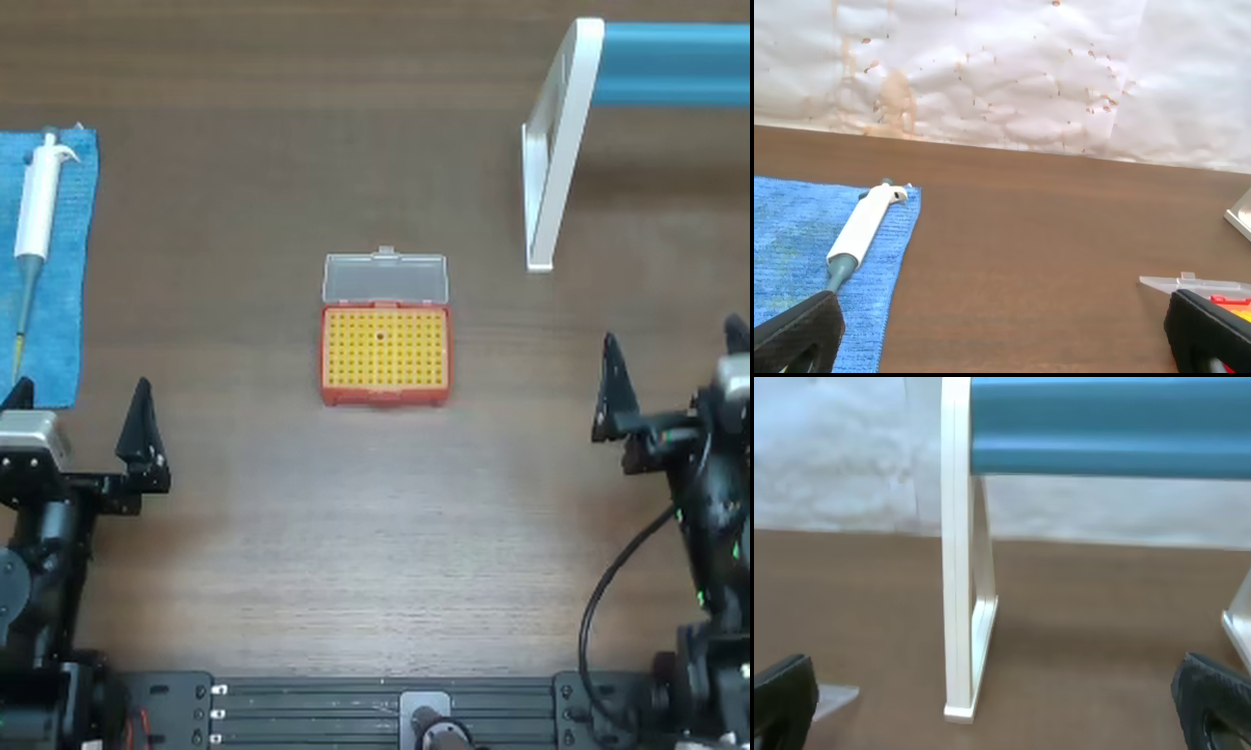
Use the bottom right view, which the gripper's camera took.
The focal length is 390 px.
[request] Tell me whether the stand near (1151, 423) is left or right of the end effector.
[reply] Right.
[request] How far should the end effector advance along its axis to be level with the stand near (1151, 423) (m)?
[reply] 0.201 m.
